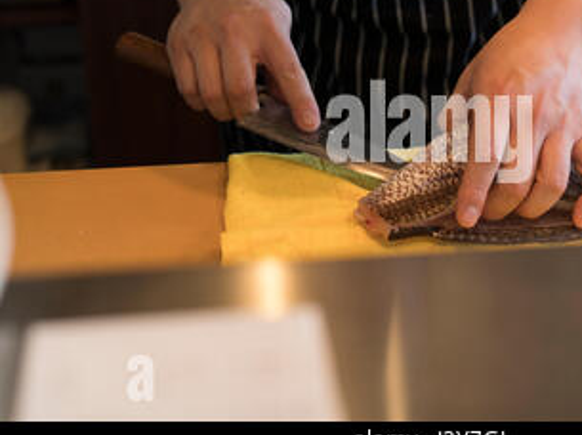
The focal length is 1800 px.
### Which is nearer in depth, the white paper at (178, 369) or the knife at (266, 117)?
the white paper

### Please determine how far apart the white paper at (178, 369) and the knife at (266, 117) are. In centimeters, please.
~51.2 cm

